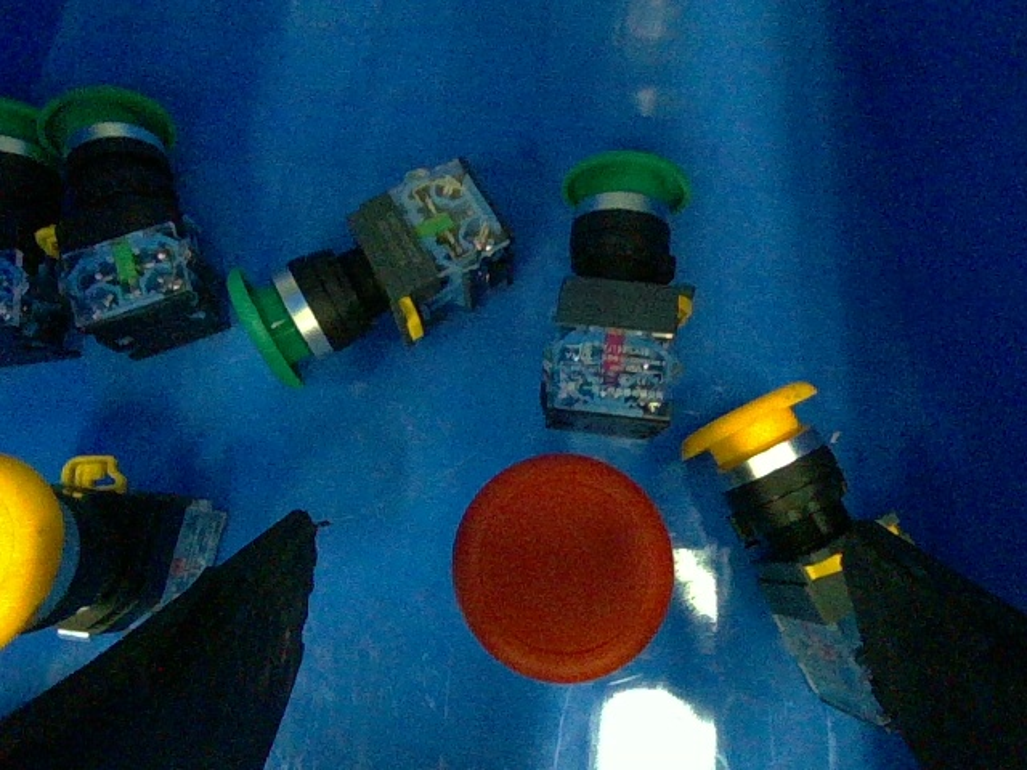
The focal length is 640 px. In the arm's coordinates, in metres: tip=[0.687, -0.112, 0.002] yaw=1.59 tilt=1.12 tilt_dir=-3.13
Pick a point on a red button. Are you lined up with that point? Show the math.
Red button: at (560, 565)
Spot straight below the gripper: (560, 549)
Offset right in the picture ≈ 0.000 m
Offset up in the picture ≈ -0.002 m
Picture right, in the arm's axes = (cos(yaw), sin(yaw)) = (cos(1.59), sin(1.59)) = (-0.019, 1.000)
Picture up, in the arm's axes = (-sin(yaw), cos(yaw)) = (-1.000, -0.019)
Move = offset right × picture right + offset up × picture up = 0.000 × (-0.019, 1.000) + (-0.002) × (-1.000, -0.019) = (0.002, 0.000) m
Goal = tip + move = (0.687, -0.112) + (0.002, 0.000) = (0.689, -0.112) m
Length of the move = √(0.002² + 0.000²) = 0.002 m
Lined up (within 0.02 m)? 0.002 < 0.02, so yes
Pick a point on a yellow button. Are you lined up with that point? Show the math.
Yellow button: at (753, 432)
Spot straight below the gripper: (560, 549)
Offset right in the picture ≈ 0.054 m
Offset up in the picture ≈ 0.043 m
Picture right, in the arm's axes = (cos(yaw), sin(yaw)) = (cos(1.59), sin(1.59)) = (-0.019, 1.000)
Picture up, in the arm's axes = (-sin(yaw), cos(yaw)) = (-1.000, -0.019)
Move = offset right × picture right + offset up × picture up = 0.054 × (-0.019, 1.000) + 0.043 × (-1.000, -0.019) = (-0.044, 0.053) m
Goal = tip + move = (0.687, -0.112) + (-0.044, 0.053) = (0.643, -0.059) m
Length of the move = √((-0.044)² + 0.053²) = 0.069 m
Lined up (within 0.02 m)? 0.069 ≥ 0.02, so no
